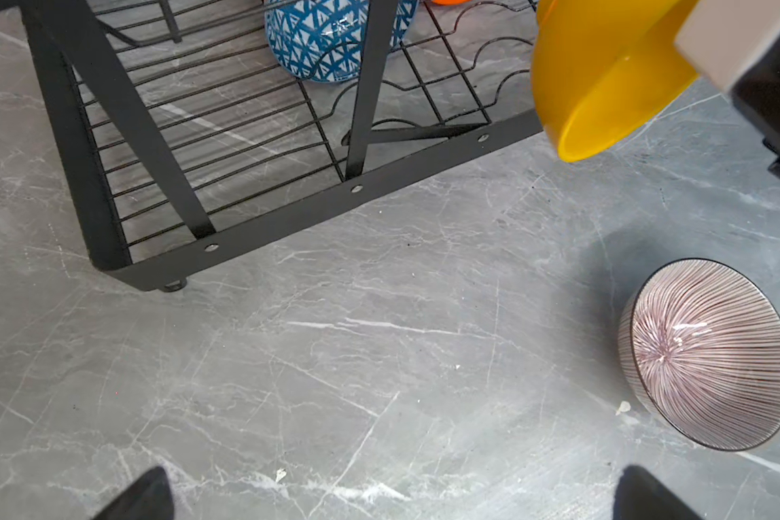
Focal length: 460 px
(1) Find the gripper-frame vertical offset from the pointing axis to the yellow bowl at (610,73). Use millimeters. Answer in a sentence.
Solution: Shift 60 mm up.
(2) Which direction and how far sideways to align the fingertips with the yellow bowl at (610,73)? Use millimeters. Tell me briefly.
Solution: From here, 81 mm to the right.
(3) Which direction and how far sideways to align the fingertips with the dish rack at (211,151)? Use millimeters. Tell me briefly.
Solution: From here, 145 mm to the left.
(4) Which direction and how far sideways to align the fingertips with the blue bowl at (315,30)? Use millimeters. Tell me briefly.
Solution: From here, 68 mm to the left.
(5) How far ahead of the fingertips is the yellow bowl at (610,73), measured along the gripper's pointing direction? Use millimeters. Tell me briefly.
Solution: Around 121 mm to go.
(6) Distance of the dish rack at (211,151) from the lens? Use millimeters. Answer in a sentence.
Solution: I'd say 349 mm.
